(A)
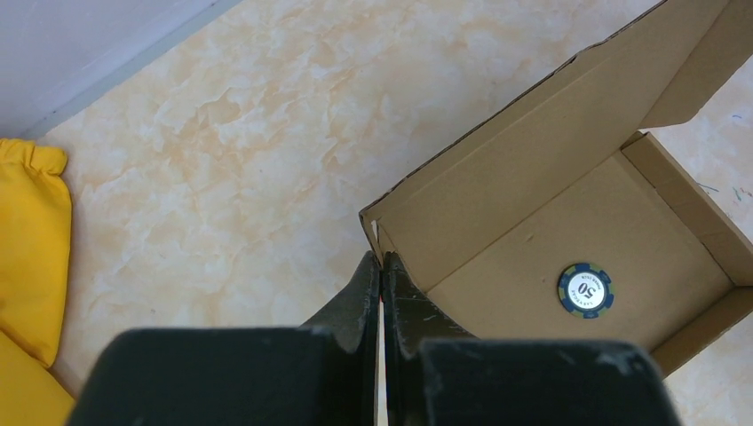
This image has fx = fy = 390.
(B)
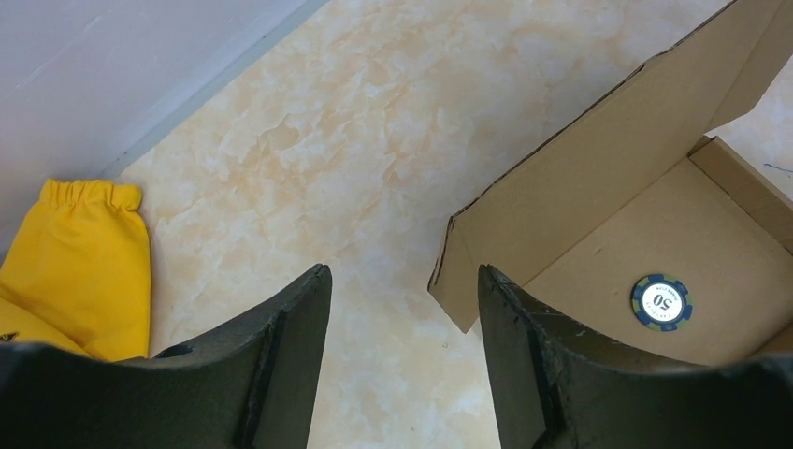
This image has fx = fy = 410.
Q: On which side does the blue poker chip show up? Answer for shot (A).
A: right
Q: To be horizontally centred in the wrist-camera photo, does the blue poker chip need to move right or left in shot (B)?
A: left
